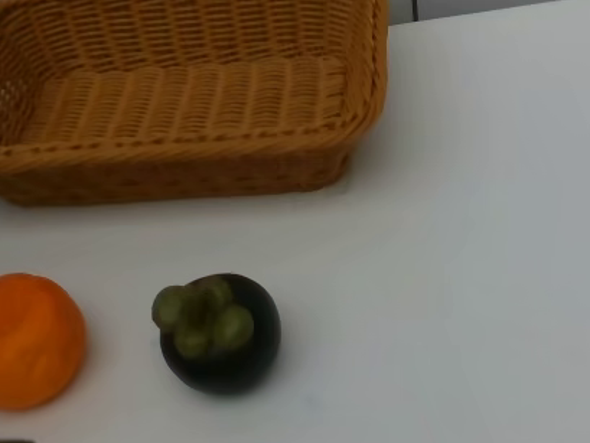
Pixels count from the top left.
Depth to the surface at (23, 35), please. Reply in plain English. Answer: Close to 0.676 meters.
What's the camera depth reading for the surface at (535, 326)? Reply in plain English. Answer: Around 0.455 meters.
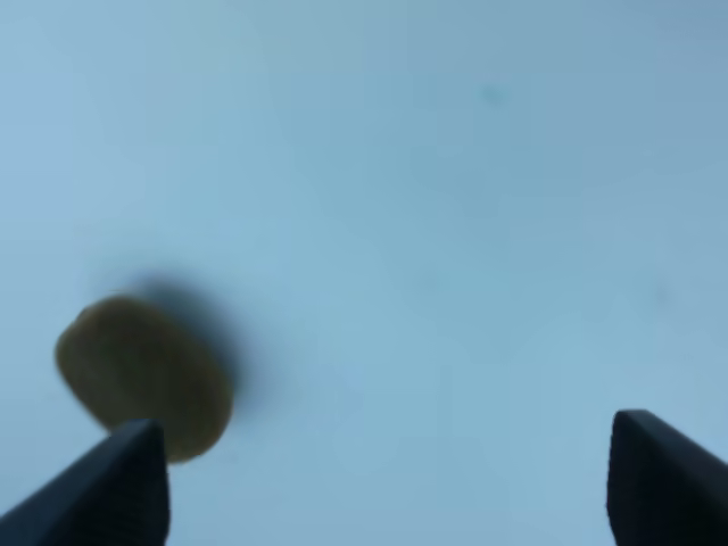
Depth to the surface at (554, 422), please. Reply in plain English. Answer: Close to 0.317 meters.
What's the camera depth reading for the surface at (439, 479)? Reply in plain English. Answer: Around 0.330 meters.
